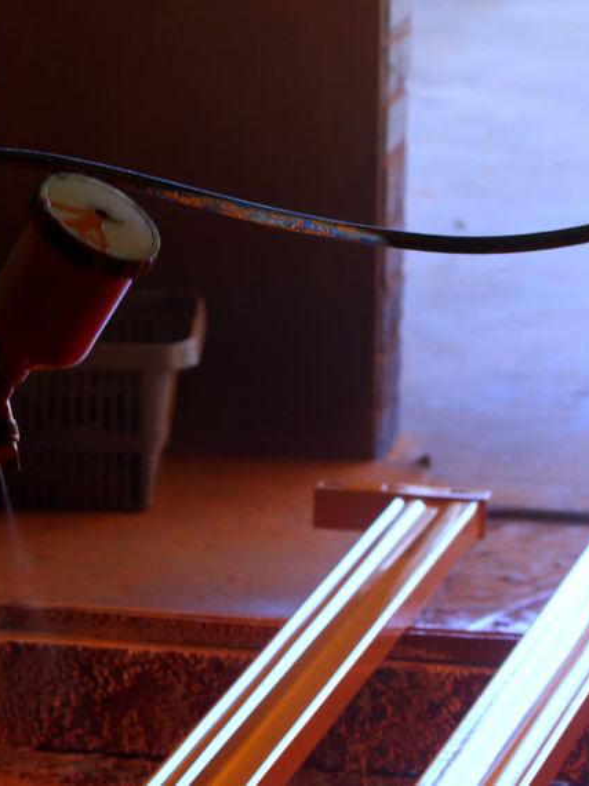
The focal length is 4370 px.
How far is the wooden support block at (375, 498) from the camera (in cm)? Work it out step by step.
Edges: (311, 504), (488, 511)
Real size ≈ 19.0 cm
Size in the image = sqrt((488 - 311)^2 + (511 - 504)^2) = 177 px
Depth = focal length * real size / size in the image = 4370 * 19.0 / 177 = 469.1 cm
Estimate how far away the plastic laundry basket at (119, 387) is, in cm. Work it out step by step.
Edges: (139, 289), (60, 511)
Real size ≈ 29.1 cm
Size in the image = sqrt((139 - 60)^2 + (511 - 289)^2) = 236 px
Depth = focal length * real size / size in the image = 4370 * 29.1 / 236 = 538.8 cm
